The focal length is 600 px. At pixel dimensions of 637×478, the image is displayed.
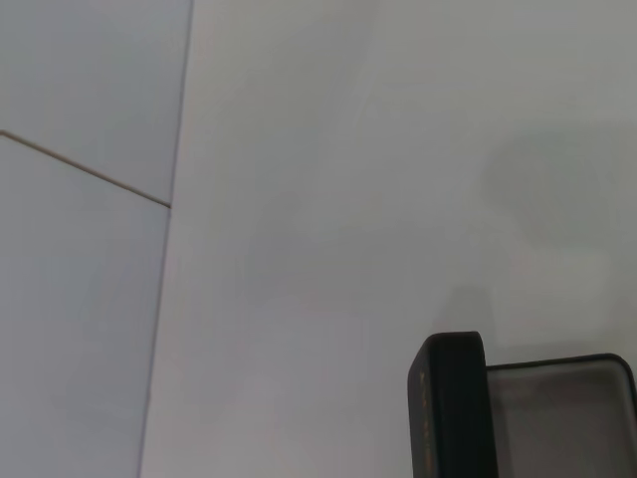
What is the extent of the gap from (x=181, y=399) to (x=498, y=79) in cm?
27.7

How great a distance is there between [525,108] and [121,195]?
269mm

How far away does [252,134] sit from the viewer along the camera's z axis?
1.458ft

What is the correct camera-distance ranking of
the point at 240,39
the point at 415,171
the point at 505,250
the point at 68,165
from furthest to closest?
the point at 240,39 → the point at 68,165 → the point at 415,171 → the point at 505,250

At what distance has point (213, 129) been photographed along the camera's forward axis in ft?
1.564

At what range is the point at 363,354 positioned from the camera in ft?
1.062

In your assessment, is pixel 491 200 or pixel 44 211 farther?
pixel 44 211

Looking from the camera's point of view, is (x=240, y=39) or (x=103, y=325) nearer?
(x=103, y=325)

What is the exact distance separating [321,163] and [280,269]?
0.239 feet

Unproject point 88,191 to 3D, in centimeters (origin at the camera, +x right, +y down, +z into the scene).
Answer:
(-14.8, -3.3, 40.5)

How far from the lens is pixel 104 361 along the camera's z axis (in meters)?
0.387

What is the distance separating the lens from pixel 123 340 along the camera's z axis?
401mm

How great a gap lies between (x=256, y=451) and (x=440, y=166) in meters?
0.192

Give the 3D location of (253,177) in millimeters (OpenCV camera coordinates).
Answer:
(-42, -46, 429)

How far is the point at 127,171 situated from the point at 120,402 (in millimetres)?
159

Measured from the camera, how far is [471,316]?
0.295 metres

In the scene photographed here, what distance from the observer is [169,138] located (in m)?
0.468

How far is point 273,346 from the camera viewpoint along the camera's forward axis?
1.204 ft

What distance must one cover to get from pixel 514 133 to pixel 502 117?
1.3cm

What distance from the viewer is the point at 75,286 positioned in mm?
382

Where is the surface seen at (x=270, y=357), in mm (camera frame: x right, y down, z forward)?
(-25, 70, 366)

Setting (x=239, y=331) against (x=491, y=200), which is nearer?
(x=491, y=200)

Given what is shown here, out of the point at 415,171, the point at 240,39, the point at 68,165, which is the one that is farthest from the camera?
the point at 240,39
